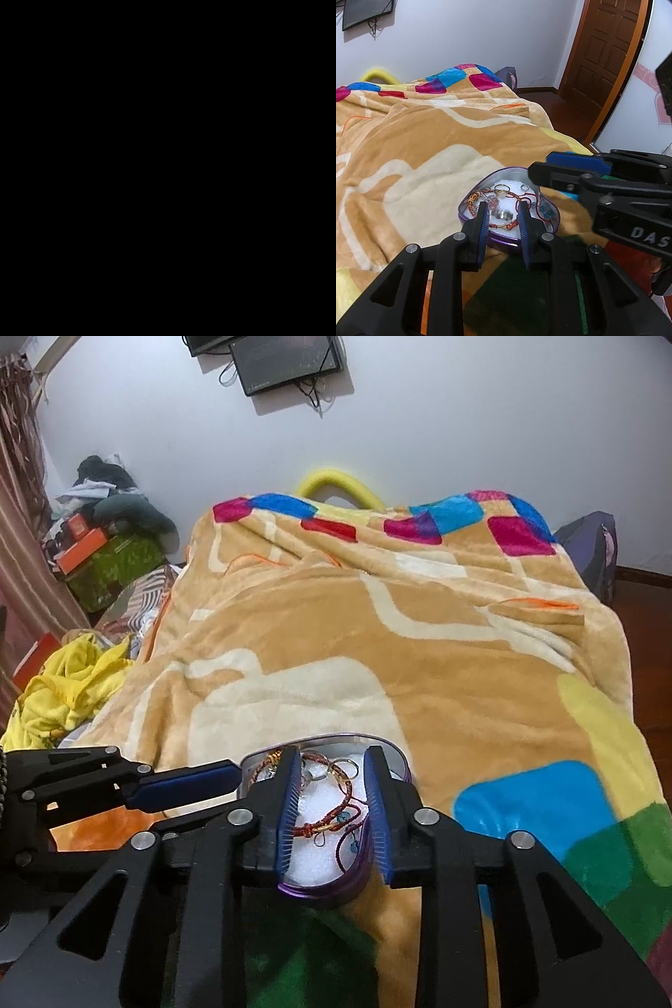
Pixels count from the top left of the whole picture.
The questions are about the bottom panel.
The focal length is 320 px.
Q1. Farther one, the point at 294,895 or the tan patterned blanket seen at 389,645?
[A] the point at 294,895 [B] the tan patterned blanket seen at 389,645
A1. B

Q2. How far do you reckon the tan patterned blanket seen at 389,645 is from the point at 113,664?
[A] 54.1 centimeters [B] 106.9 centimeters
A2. A

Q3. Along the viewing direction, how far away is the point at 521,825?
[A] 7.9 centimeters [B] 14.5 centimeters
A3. B

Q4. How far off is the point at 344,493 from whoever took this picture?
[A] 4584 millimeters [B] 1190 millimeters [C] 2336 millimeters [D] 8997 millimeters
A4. B

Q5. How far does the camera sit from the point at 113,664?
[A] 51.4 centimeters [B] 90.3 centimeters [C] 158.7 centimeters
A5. A

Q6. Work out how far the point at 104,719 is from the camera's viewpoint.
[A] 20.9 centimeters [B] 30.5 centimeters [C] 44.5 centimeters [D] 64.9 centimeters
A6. B

